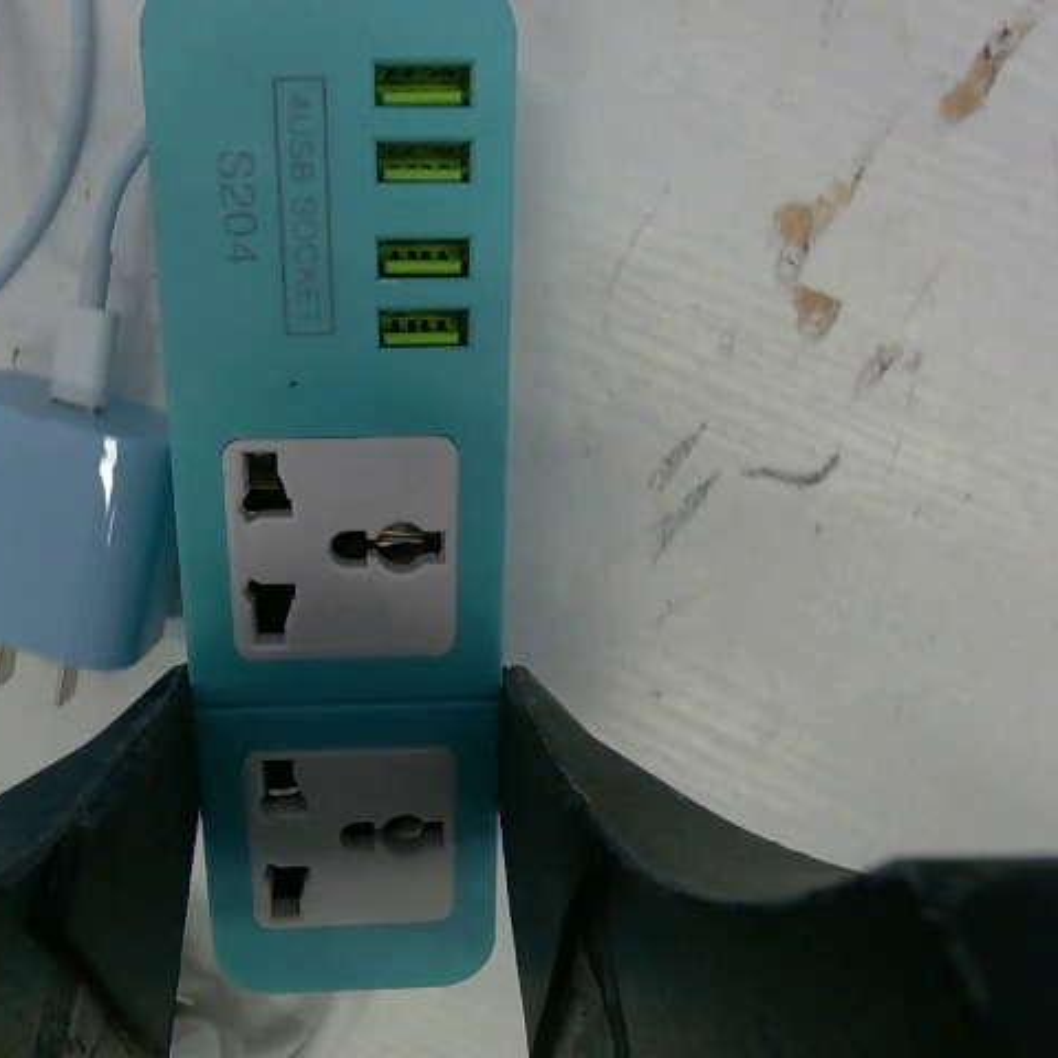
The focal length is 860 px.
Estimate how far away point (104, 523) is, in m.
0.140
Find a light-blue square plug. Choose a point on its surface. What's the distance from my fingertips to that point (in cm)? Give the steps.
Where the fingertips would meet: at (359, 678), depth ≈ 14.8 cm
Light-blue square plug: at (40, 519), depth ≈ 14.1 cm
Forward = object depth - fingertip depth = 14.1 - 14.8 = -0.7 cm
Right of the fingertips ≈ -5.2 cm
Down from the fingertips ≈ -2.7 cm
Straight-line distance = √(forward² + right² + down²) = √((-0.7)² + (-5.2)² + (-2.7)²) = 5.9 cm
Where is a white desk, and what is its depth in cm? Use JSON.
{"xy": [832, 728], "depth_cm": 16.1}
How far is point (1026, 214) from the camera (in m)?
0.136
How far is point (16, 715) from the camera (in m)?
0.181
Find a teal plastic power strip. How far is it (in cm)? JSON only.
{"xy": [327, 331], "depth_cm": 11.4}
